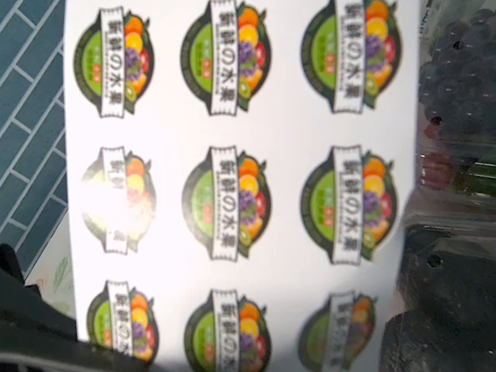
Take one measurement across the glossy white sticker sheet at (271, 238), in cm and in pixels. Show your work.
Actual size ≈ 6.9 cm
Edge pixels: (71, 245), (401, 235)
Apparent size = √((401 − 71)² + (245 − 235)²) = 330 px
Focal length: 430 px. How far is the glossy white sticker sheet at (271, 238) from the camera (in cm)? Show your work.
Distance from the camera = focal length × actual size / apparent size = 430 × 6.9 / 330 = 9.0 cm
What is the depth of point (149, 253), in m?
0.092
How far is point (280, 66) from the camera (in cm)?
8.4
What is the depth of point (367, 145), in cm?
8.3
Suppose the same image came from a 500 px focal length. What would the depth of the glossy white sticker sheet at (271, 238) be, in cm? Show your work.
Distance from the camera = focal length × actual size / apparent size = 500 × 6.9 / 330 = 10.5 cm
